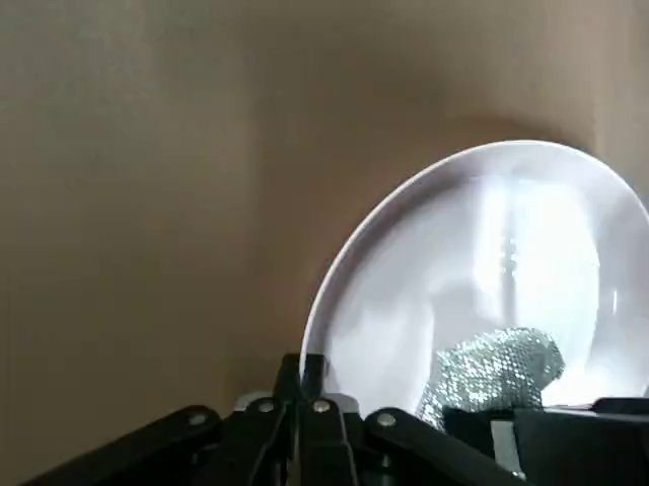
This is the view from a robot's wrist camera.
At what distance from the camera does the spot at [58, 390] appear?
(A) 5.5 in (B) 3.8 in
A
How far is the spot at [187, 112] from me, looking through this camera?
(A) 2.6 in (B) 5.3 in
B
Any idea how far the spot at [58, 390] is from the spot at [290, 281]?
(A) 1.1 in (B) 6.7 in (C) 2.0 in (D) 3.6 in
D
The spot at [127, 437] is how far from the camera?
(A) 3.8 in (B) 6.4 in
A
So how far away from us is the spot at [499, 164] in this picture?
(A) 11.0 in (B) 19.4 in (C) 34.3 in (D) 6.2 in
D
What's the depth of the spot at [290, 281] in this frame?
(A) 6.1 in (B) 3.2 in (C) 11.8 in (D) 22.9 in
A
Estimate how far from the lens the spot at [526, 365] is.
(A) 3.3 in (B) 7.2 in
B
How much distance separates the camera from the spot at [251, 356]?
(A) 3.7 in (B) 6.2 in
B
